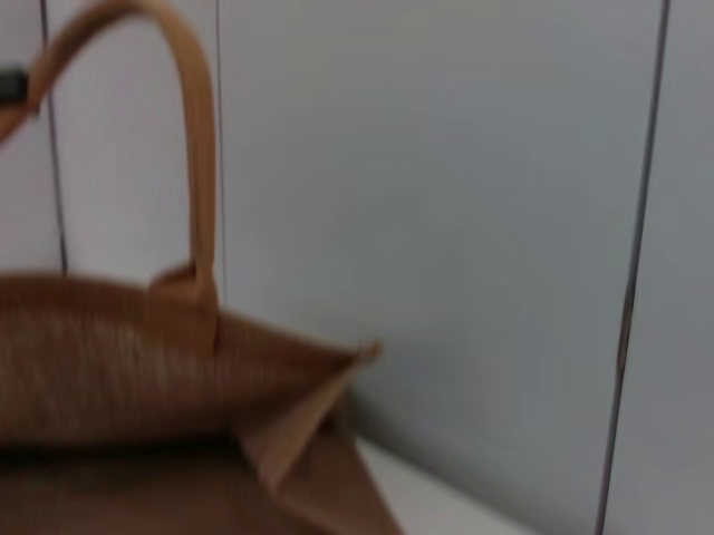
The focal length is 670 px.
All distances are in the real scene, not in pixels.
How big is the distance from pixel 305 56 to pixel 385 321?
21.3cm

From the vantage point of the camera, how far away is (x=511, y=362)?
17.01 inches

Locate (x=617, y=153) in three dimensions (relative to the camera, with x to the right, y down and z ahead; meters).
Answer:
(0.132, -0.061, 0.356)

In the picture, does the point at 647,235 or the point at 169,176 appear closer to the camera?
the point at 647,235

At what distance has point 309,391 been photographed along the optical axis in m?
0.413

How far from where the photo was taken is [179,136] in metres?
0.675

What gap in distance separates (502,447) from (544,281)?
0.405ft

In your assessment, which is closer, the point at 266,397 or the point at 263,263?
the point at 266,397

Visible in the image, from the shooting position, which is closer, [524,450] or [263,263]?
[524,450]

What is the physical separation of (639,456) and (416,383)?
0.550ft

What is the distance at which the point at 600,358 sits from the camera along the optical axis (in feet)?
1.262

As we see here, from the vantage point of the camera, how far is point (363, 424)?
55.4 cm

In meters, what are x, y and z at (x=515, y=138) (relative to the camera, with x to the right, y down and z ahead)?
(0.089, -0.077, 0.398)

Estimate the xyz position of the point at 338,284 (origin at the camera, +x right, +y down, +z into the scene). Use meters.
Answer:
(-0.021, 0.013, 0.541)

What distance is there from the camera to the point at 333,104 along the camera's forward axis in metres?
0.507

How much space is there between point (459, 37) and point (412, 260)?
15.1cm

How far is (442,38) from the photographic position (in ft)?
1.390

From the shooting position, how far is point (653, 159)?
34.3 centimetres

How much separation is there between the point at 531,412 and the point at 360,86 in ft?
0.827

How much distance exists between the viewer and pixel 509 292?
0.422m

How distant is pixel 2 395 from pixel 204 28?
365 mm
